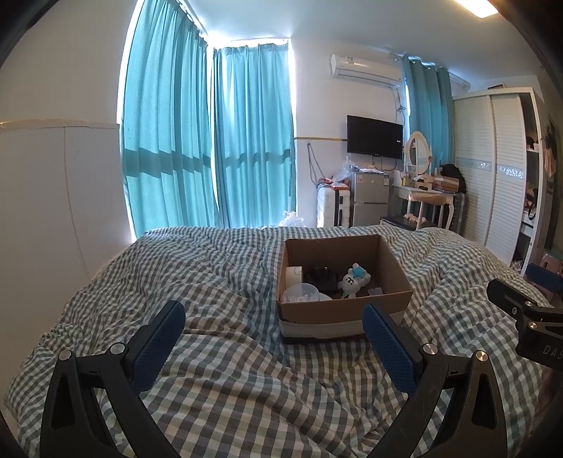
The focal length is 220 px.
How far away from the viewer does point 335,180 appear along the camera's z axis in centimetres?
217.2

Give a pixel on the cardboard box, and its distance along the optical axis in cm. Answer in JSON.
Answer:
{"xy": [347, 305], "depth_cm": 29.6}

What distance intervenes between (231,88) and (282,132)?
2.716 feet

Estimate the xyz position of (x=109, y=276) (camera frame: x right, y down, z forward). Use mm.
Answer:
(-489, 105, 506)

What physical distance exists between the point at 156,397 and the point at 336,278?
0.407m

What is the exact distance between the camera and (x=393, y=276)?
1.191 feet

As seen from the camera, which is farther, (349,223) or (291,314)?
(349,223)

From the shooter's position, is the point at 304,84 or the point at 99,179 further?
the point at 304,84

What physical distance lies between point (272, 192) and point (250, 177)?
0.319 meters

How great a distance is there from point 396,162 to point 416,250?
211.6 centimetres

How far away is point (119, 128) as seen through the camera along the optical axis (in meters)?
0.678

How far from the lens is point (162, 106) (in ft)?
3.578

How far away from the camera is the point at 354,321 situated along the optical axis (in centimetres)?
30.9

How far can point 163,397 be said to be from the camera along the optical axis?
0.150 meters

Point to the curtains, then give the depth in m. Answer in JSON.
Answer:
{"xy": [208, 137], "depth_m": 2.093}

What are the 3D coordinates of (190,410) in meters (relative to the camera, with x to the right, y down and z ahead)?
(-0.077, 0.157, 0.145)

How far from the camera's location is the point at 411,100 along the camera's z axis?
1.858 m

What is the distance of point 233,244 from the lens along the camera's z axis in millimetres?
714

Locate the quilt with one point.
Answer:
(225, 282)
